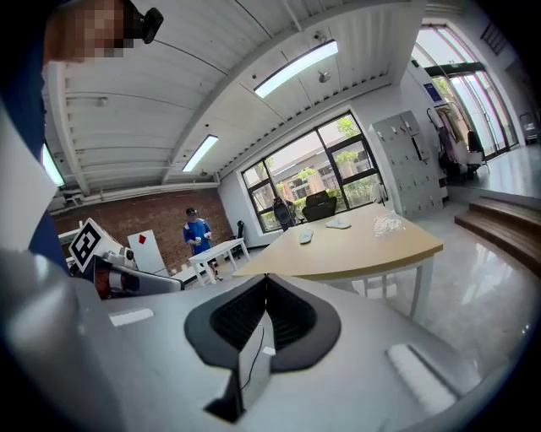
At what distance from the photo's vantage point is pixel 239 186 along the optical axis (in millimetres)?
3774

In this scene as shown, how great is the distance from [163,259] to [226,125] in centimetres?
321.5

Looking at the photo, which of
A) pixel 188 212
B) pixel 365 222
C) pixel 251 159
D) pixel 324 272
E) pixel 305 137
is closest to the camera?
pixel 324 272

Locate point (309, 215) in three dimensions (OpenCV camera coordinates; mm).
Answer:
(554, 72, 1730)

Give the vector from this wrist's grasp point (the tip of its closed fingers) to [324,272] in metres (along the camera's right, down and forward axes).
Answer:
(0.211, 0.181, 0.324)

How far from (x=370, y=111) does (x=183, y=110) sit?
10.981 feet

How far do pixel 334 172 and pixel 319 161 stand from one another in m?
0.450

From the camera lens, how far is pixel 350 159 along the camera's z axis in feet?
8.200

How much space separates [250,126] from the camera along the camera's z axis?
237.5cm

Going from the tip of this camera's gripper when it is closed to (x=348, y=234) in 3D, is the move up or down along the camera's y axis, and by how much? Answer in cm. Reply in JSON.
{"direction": "down", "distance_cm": 8.5}

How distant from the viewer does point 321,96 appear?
195.8 cm

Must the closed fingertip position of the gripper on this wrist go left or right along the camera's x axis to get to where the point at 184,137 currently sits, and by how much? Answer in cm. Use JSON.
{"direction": "left", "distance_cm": 140.3}

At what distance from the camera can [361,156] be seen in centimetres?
235.8

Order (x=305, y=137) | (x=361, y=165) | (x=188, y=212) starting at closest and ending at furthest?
(x=188, y=212), (x=361, y=165), (x=305, y=137)

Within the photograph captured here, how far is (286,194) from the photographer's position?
11.395 feet

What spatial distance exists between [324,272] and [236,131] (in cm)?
283.8

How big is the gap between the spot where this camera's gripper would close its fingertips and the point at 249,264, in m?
0.751

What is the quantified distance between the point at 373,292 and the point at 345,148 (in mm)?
2843

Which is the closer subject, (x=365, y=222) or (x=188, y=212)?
(x=365, y=222)

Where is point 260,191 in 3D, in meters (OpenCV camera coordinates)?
(-0.284, -0.583, 3.772)

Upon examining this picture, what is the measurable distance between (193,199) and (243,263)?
2347 millimetres

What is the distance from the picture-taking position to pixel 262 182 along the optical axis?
3.653 m

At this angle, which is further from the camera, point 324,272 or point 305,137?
point 305,137

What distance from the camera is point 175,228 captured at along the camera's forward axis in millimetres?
2783

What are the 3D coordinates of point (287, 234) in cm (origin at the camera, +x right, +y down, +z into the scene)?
(17.3, 24.2, 122.4)

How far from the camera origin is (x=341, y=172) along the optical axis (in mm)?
2645

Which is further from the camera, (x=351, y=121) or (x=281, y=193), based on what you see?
(x=281, y=193)
